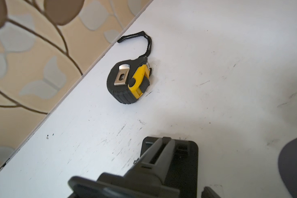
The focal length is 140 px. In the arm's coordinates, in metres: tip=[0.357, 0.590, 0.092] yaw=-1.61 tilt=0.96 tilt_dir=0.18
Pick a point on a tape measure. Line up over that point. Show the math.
Tape measure: at (129, 82)
Spot straight below the gripper: (142, 194)
Offset right in the image ≈ -0.031 m
Offset up in the image ≈ 0.130 m
Image right, in the arm's axes = (cos(yaw), sin(yaw)) = (cos(-1.61), sin(-1.61)) = (-0.039, -0.999)
Image up, in the arm's axes = (-sin(yaw), cos(yaw)) = (0.999, -0.039)
Move = offset right × image right + offset up × image up = -0.031 × (-0.039, -0.999) + 0.130 × (0.999, -0.039) = (0.131, 0.026) m
Goal = tip + move = (0.357, 0.590) + (0.131, 0.026) = (0.488, 0.616) m
Distance to move = √(0.131² + 0.026²) = 0.134 m
Lined up to begin with (within 0.02 m)? 0.134 ≥ 0.02, so no
